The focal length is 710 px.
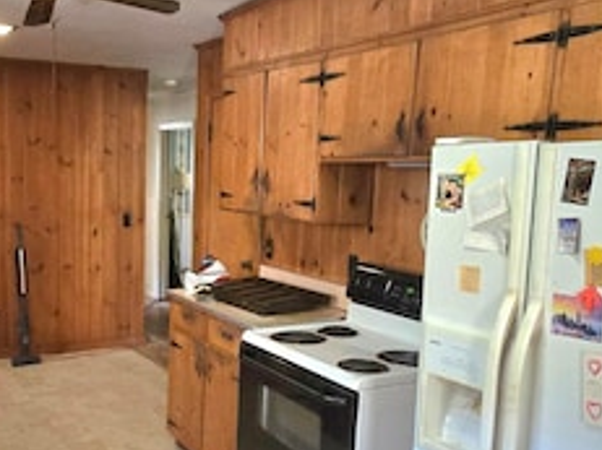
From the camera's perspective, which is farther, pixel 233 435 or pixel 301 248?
pixel 301 248

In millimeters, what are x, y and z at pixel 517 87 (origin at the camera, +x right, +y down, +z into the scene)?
(647, -423, 2402)

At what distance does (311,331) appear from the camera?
2.93 meters

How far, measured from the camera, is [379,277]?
3.02 m

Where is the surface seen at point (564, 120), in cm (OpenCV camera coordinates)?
(74, -30, 226)

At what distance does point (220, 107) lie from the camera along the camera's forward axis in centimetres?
393

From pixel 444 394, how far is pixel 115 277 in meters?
4.11

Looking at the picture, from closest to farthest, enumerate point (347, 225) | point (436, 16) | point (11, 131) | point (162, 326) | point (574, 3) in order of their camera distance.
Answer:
1. point (574, 3)
2. point (436, 16)
3. point (347, 225)
4. point (11, 131)
5. point (162, 326)

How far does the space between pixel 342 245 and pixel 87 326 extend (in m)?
2.99

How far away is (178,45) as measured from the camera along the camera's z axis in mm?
4768

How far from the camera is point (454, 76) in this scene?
2607mm

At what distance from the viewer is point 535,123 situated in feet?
7.67

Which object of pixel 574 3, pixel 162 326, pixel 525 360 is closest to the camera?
pixel 525 360

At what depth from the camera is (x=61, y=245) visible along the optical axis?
17.7 ft

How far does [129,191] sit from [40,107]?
959 millimetres

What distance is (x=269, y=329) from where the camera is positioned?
2.92 m

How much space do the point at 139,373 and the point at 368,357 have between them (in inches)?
113

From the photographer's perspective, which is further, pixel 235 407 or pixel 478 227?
pixel 235 407

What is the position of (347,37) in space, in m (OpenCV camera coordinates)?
(0.17, -0.78, 3.11)

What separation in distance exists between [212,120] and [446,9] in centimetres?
236

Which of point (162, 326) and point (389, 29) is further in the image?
point (162, 326)

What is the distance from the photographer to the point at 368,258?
3235mm

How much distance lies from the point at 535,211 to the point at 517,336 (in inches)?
11.6
